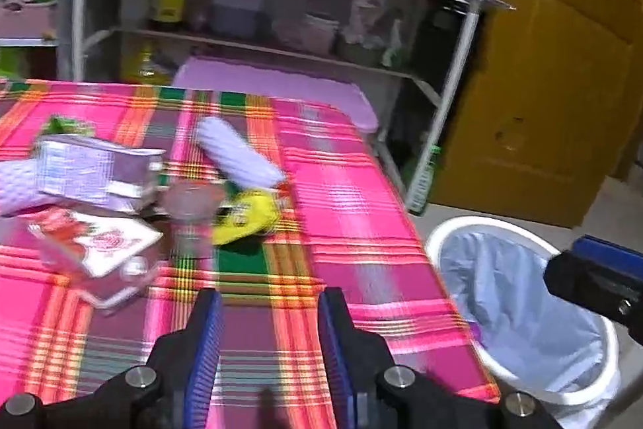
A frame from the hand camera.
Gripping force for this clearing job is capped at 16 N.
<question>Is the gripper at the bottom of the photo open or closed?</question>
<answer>Open</answer>
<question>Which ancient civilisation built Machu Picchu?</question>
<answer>The Inca</answer>
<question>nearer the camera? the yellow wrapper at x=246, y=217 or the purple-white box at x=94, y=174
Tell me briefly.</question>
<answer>Should be the purple-white box.</answer>
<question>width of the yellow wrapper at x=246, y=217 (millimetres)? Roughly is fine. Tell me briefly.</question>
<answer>About 48 millimetres across.</answer>
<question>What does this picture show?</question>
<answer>A robot gripper reaches over a table with a bright plaid cloth and a small pile of packaging and other items, with a lined white bin beside it and shelves behind.</answer>
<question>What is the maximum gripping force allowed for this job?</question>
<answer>16 N</answer>
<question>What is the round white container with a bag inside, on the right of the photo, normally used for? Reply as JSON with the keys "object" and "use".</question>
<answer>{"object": "lined bin", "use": "holding rubbish"}</answer>
